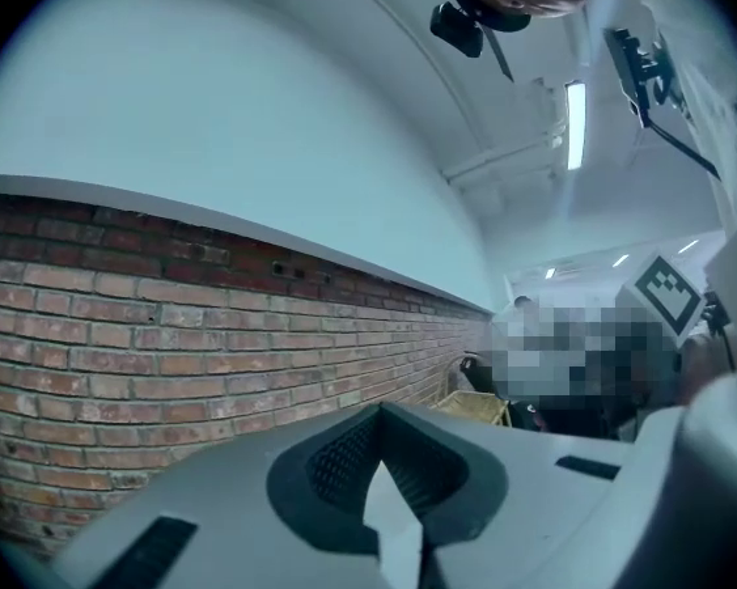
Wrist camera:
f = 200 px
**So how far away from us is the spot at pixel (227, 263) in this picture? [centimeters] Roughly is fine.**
50 cm

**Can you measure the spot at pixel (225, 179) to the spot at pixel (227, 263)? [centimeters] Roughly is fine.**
23 cm

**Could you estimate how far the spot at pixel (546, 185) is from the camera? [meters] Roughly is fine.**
2.12 m

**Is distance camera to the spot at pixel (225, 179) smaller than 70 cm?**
yes

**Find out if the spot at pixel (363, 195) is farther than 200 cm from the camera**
no

